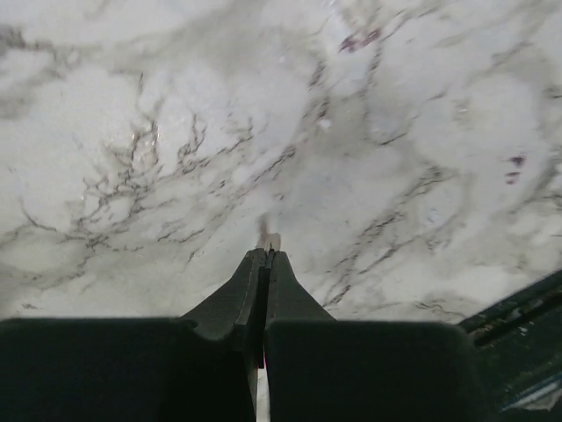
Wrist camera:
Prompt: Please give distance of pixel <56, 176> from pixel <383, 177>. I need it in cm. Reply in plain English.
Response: A straight line from pixel <56, 176> to pixel <383, 177> would be 19.8 centimeters long.

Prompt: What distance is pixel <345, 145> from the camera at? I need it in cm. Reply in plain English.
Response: Pixel <345, 145> sits 21.2 centimeters from the camera.

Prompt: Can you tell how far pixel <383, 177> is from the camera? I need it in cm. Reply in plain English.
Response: Pixel <383, 177> has a depth from the camera of 22.0 centimeters.

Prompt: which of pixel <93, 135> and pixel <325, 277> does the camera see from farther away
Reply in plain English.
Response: Ranking pixel <93, 135> and pixel <325, 277> by depth, the farther comes out as pixel <325, 277>.

